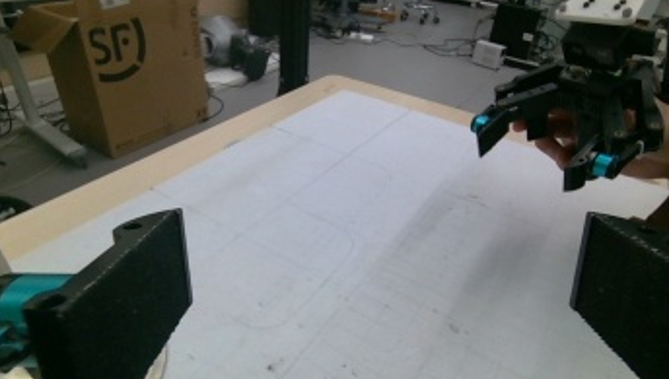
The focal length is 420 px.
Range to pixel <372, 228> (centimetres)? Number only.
43
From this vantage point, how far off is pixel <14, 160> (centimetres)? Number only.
166
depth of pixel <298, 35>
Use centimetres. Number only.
147
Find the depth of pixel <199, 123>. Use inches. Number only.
80
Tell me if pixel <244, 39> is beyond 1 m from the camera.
yes
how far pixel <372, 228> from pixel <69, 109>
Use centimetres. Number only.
172
